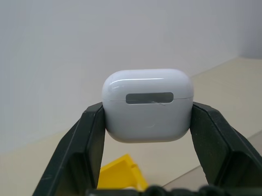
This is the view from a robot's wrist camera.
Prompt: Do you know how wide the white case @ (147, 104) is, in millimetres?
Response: approximately 48 mm

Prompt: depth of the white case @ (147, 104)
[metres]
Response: approximately 0.084 m

